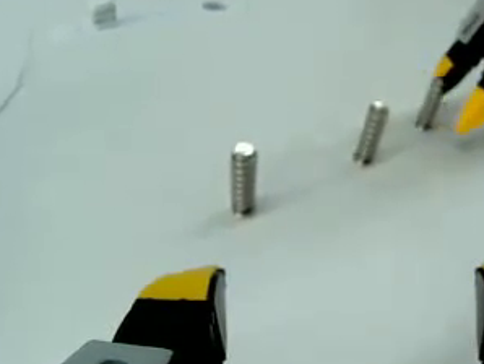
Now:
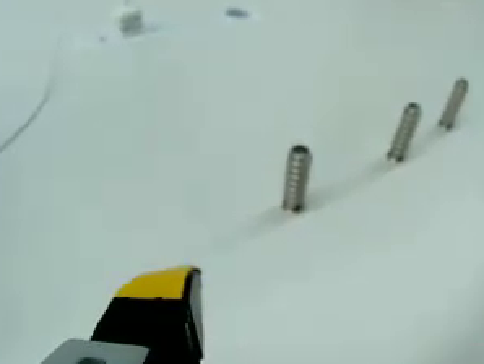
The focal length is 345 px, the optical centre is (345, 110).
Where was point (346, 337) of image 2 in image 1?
[290, 352]
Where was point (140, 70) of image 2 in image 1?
[110, 63]
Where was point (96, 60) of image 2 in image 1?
[69, 53]
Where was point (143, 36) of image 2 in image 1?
[119, 28]
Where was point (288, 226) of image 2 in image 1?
[238, 229]
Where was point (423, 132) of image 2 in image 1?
[392, 134]
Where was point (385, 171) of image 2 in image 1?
[350, 174]
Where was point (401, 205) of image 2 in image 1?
[364, 211]
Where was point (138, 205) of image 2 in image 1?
[91, 200]
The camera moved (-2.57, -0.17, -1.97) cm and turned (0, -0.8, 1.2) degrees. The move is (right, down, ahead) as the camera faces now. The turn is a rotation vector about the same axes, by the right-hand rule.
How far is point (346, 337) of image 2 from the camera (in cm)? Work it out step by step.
Match in image 1: (290, 352)
Lens distortion: too large to triangulate
Depth ≈ 17.2 cm
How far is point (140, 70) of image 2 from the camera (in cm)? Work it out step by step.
Match in image 1: (110, 63)
Lens distortion: too large to triangulate
Depth ≈ 33.9 cm
